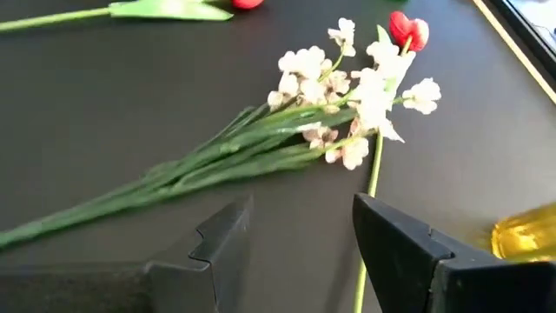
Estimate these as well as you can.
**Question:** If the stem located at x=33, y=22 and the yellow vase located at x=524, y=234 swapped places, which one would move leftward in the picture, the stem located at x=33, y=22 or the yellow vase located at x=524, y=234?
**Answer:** the yellow vase

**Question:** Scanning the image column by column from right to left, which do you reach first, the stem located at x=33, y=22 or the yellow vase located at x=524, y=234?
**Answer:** the yellow vase

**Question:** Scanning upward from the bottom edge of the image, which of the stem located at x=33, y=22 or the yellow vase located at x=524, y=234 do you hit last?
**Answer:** the stem

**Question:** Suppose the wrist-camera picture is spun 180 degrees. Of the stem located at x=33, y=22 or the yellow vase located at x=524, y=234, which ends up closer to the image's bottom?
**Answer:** the stem

